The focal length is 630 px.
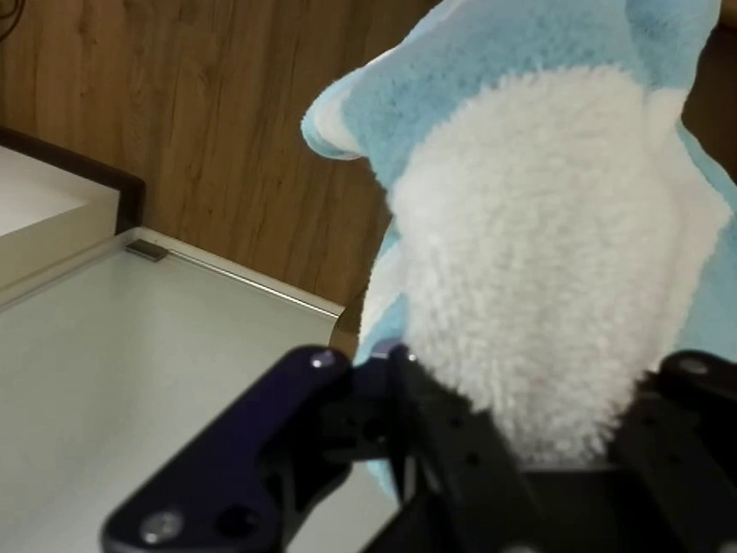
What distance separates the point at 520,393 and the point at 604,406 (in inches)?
0.60

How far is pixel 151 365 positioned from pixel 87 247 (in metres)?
0.481

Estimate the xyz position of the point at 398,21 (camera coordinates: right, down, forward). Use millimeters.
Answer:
(72, -604, 1479)

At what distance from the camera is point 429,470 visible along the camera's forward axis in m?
0.090

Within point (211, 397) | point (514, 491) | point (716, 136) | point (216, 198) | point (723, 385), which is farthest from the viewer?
point (216, 198)

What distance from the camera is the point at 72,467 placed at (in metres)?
1.158

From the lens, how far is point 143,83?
172.8 cm

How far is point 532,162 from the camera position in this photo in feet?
0.419

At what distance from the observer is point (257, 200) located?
1.765m

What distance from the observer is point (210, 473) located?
0.093 metres

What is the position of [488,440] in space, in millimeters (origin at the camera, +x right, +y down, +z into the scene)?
(18, 25, 95)

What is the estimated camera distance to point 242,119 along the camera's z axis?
5.531 ft

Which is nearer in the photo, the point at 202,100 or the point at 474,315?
the point at 474,315

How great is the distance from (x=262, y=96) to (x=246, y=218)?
34.8 cm

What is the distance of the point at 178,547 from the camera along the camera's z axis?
0.263ft

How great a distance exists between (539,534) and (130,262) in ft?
6.262

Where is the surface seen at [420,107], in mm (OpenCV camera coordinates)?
(11, -37, 137)

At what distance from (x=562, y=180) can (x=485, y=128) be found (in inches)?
0.76

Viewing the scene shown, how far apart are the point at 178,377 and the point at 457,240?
1.427m

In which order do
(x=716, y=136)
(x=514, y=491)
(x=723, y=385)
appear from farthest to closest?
(x=716, y=136)
(x=723, y=385)
(x=514, y=491)

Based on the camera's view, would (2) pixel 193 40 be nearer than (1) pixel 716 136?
No

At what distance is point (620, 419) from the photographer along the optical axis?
0.111 m

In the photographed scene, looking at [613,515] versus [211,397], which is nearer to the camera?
[613,515]
